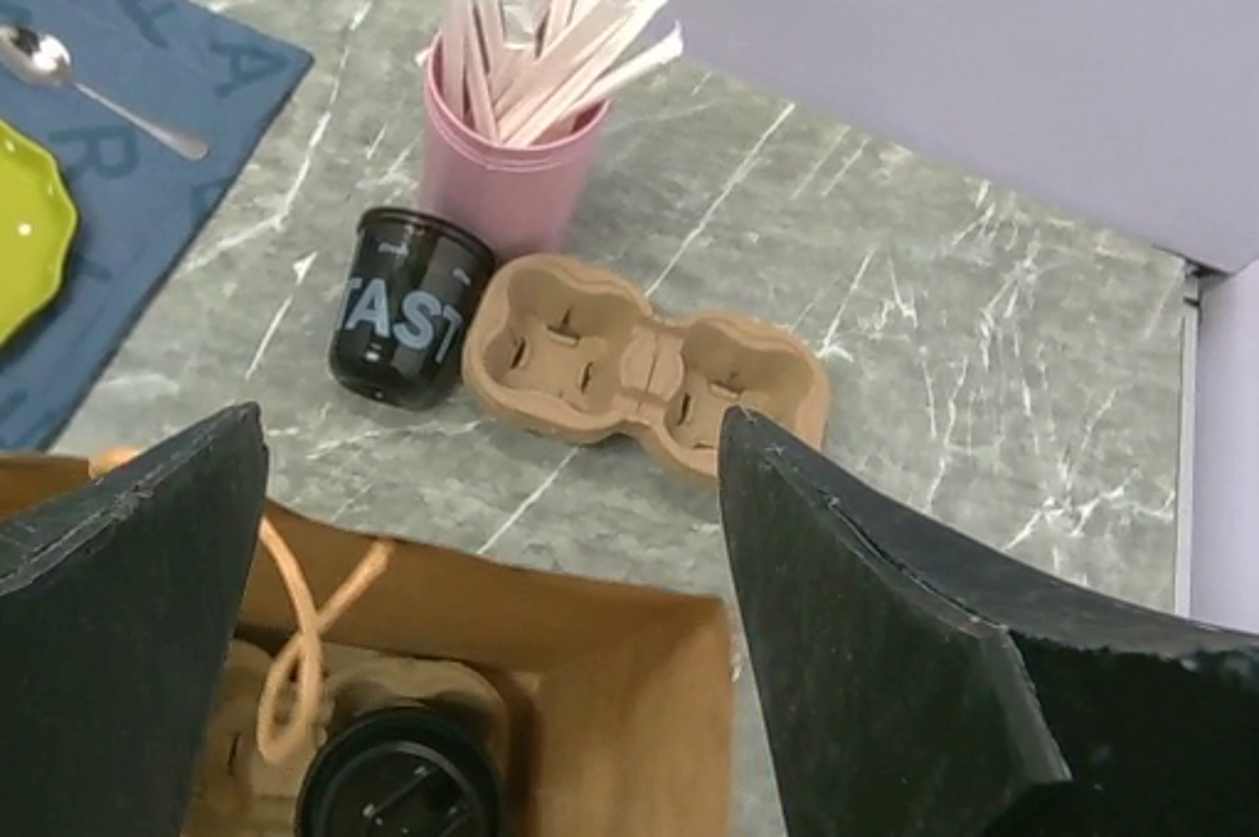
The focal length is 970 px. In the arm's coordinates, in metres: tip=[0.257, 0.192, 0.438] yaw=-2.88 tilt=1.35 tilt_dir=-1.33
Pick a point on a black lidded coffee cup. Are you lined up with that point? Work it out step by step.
Black lidded coffee cup: at (397, 811)
Going straight down, the gripper lands at: (429, 690)
Error right in the picture ≈ -0.013 m
Error up in the picture ≈ -0.055 m
Picture right, in the arm's axes = (cos(yaw), sin(yaw)) = (cos(-2.88), sin(-2.88)) = (-0.966, -0.259)
Picture up, in the arm's axes = (-sin(yaw), cos(yaw)) = (0.259, -0.966)
Move = error right × picture right + error up × picture up = -0.013 × (-0.966, -0.259) + (-0.055) × (0.259, -0.966) = (-0.002, 0.056) m
Goal = tip + move = (0.257, 0.192) + (-0.002, 0.056) = (0.255, 0.248) m
Length of the move = √((-0.002)² + 0.056²) = 0.056 m
Lined up (within 0.02 m)? 0.056 ≥ 0.02, so no
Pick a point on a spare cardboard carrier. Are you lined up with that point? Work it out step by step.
Spare cardboard carrier: at (649, 372)
Going straight down, the gripper lands at: (429, 690)
Error right in the picture ≈ 0.119 m
Error up in the picture ≈ 0.176 m
Picture right, in the arm's axes = (cos(yaw), sin(yaw)) = (cos(-2.88), sin(-2.88)) = (-0.966, -0.259)
Picture up, in the arm's axes = (-sin(yaw), cos(yaw)) = (0.259, -0.966)
Move = error right × picture right + error up × picture up = 0.119 × (-0.966, -0.259) + 0.176 × (0.259, -0.966) = (-0.069, -0.201) m
Goal = tip + move = (0.257, 0.192) + (-0.069, -0.201) = (0.188, -0.009) m
Length of the move = √((-0.069)² + (-0.201)²) = 0.213 m
Lined up (within 0.02 m)? 0.213 ≥ 0.02, so no
